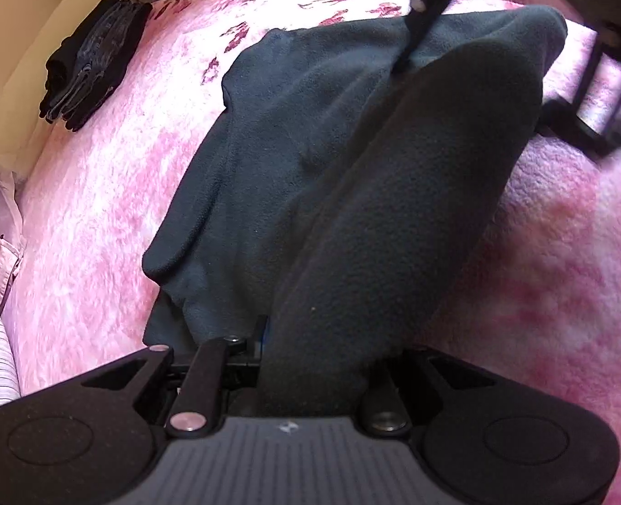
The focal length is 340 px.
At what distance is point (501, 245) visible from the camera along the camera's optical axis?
0.161 metres

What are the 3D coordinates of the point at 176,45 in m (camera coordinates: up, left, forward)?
(0.373, 0.235, 0.491)

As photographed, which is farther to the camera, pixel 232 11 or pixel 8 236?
pixel 8 236

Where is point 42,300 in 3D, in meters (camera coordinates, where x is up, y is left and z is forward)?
(-0.095, 0.519, 0.503)

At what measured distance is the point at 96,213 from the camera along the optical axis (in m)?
0.456

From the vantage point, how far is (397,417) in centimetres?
6.6

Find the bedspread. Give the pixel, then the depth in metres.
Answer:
(103, 205), 0.448 metres

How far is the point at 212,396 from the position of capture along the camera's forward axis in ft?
0.236

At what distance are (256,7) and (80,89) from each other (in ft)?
1.654

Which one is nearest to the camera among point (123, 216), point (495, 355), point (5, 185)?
point (495, 355)

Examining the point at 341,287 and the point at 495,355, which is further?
the point at 495,355

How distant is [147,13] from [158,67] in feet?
1.353

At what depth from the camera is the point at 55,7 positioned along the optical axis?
0.642 meters

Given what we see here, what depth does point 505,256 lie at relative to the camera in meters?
0.158

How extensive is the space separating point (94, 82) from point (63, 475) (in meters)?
0.833

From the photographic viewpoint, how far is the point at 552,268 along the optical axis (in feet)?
0.468

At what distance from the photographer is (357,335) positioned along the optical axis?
0.085 metres

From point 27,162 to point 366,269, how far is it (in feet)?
4.081
